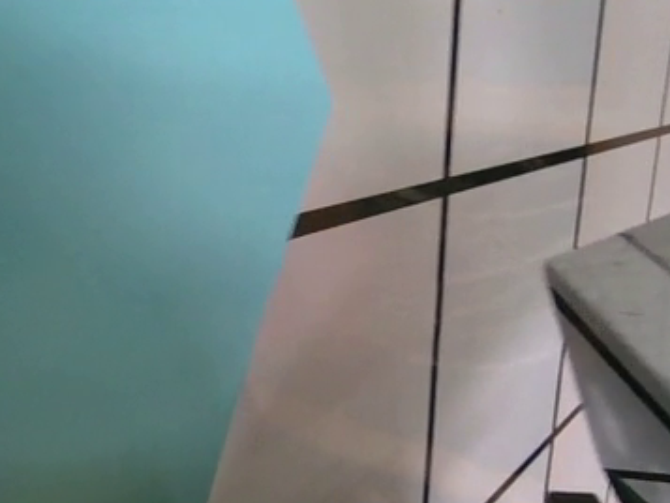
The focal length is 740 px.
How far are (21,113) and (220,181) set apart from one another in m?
0.034

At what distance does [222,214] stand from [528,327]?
0.146 meters

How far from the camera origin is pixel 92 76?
8.5 centimetres

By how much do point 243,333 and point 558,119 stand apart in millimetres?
142

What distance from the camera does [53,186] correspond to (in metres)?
0.082

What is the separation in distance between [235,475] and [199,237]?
41 mm

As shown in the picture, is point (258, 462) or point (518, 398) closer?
point (258, 462)

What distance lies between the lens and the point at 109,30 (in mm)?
87

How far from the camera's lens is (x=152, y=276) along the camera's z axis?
0.097m

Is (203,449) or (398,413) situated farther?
(398,413)

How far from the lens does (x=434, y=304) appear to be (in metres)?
0.173

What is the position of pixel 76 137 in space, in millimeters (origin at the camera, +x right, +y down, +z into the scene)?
(-30, -13, 84)

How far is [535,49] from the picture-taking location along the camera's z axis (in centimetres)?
20.1

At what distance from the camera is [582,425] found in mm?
305

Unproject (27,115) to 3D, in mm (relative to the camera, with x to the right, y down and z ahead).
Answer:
(-34, -15, 78)

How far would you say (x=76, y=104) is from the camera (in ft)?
0.275

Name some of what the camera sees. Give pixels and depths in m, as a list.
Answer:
- paper (15, 231): 0.079 m

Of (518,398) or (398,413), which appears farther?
(518,398)
